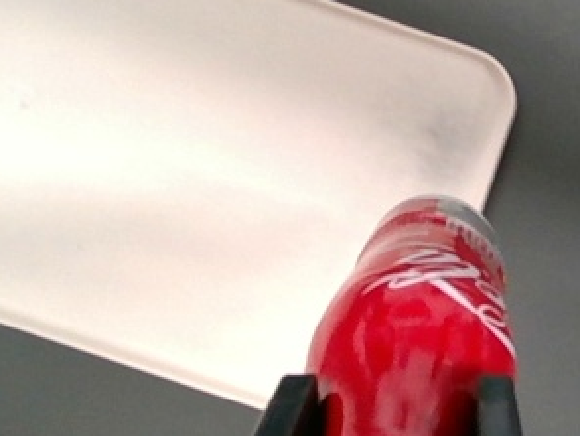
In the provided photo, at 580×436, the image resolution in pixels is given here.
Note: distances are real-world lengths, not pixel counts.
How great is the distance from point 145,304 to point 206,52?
0.560 feet

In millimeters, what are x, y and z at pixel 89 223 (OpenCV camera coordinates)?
(-128, 3, 532)

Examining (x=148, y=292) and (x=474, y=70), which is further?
(x=148, y=292)

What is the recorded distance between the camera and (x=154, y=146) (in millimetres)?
523

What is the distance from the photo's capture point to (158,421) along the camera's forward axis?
1.752ft

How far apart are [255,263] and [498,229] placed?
16.2cm

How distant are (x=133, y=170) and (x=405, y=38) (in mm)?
199

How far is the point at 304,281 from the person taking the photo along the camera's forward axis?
20.20 inches

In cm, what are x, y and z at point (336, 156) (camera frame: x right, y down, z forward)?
(3.1, -4.1, 50.6)

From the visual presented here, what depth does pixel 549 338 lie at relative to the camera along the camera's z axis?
0.493m

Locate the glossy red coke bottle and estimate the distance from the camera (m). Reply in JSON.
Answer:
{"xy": [409, 373], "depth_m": 0.142}

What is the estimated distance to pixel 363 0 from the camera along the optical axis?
497mm

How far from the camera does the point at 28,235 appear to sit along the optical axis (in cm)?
53.8

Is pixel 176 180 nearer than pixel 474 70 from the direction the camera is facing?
No

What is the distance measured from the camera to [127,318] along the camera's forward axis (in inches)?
20.92

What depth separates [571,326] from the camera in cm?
49.0

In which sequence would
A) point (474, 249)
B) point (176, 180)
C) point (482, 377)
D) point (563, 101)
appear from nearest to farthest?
point (482, 377) → point (474, 249) → point (563, 101) → point (176, 180)

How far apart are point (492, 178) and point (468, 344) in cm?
35.8
